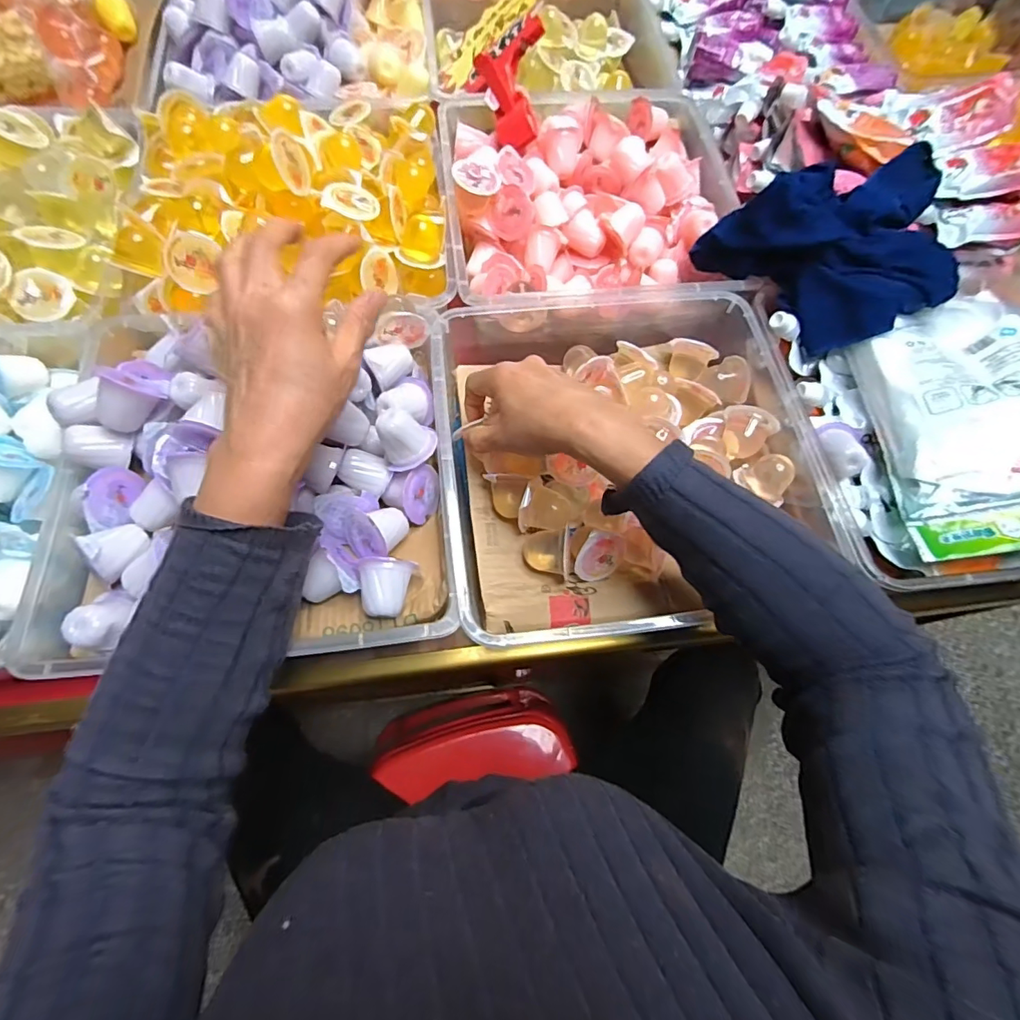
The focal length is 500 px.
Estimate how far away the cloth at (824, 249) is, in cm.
46.7
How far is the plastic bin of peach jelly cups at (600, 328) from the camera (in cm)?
45.2
